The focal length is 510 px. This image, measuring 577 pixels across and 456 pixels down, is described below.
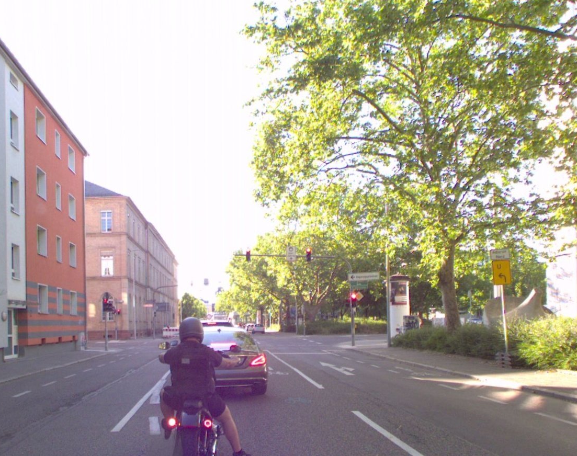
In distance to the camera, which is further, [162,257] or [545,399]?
[162,257]

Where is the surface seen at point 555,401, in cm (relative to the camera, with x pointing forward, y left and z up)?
(1009, -499, -331)

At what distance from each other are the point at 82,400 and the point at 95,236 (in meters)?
40.1

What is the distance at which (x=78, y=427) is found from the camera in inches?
271

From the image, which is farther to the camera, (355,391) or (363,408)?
(355,391)

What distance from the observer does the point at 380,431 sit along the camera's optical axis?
6903 mm

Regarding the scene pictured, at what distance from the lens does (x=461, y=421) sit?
769 centimetres

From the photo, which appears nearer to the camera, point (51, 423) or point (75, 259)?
point (51, 423)

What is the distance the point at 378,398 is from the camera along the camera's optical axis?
389 inches

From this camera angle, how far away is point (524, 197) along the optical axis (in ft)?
74.4

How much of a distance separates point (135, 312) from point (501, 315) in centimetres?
3606

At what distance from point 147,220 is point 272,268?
51.5ft

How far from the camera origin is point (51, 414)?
7.99 m

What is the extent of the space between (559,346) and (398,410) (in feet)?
24.5

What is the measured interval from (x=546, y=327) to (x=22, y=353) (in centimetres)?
1958

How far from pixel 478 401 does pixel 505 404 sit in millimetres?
454

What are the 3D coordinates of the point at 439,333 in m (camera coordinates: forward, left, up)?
(21.60, -6.03, -4.39)

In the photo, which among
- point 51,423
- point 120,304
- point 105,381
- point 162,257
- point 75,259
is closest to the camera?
point 51,423

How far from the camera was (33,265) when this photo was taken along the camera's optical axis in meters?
21.7

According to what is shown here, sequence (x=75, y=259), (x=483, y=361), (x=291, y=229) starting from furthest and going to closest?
(x=291, y=229), (x=75, y=259), (x=483, y=361)

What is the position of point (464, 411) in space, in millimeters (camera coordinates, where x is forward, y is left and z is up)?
(8591, -2874, -3042)

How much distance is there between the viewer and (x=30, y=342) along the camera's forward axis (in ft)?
67.3

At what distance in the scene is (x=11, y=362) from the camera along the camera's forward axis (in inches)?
721
